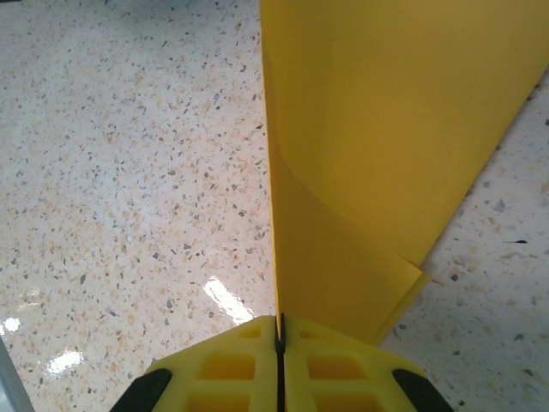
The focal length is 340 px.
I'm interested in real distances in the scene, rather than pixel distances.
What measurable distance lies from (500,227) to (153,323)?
13.8 cm

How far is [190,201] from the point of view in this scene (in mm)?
152

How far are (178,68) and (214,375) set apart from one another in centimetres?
15.5

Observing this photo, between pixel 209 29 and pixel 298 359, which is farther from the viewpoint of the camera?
pixel 209 29

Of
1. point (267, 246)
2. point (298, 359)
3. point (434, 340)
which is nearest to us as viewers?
point (298, 359)

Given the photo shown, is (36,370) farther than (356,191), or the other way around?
(36,370)

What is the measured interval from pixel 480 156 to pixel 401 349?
6.6 cm

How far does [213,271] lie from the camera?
5.50 inches

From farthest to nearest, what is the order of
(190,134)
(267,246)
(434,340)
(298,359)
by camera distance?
(190,134), (267,246), (434,340), (298,359)

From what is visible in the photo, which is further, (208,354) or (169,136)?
(169,136)

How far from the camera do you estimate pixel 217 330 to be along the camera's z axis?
0.13m

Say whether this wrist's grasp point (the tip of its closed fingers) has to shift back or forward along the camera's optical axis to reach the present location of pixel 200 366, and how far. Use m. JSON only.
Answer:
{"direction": "back", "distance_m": 0.028}

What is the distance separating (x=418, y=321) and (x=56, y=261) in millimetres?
183

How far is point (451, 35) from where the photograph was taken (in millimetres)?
113

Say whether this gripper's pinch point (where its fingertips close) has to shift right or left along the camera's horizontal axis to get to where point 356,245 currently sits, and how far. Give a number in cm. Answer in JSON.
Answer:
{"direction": "right", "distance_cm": 2.6}

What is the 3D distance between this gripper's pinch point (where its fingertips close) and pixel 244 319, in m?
0.04

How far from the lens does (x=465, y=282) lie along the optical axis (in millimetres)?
102

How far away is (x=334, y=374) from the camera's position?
72 mm

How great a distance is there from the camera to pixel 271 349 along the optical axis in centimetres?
7.0

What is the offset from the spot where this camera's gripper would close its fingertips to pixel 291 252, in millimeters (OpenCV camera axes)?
(4, -19, 30)

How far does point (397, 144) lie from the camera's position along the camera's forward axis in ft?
0.37

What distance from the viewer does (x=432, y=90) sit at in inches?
4.41

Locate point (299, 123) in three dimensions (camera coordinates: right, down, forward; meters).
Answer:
(0.010, -0.034, 0.134)

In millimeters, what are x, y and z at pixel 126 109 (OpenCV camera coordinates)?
(-83, -55, 185)

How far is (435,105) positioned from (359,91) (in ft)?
0.09

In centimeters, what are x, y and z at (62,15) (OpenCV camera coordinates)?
(-15.2, -13.7, 23.6)

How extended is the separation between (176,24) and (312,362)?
185 mm
